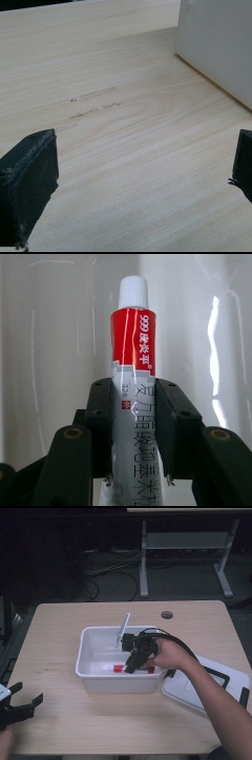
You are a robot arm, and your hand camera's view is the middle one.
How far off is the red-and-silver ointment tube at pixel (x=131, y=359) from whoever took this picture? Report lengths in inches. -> 4.0 inches
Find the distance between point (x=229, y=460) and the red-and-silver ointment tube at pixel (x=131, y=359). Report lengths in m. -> 0.056 meters
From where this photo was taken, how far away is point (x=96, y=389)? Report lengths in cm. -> 9.6 centimeters
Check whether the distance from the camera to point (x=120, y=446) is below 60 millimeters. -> no
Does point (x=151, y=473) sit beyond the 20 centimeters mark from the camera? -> no
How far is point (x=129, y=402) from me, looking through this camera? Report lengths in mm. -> 95 millimeters
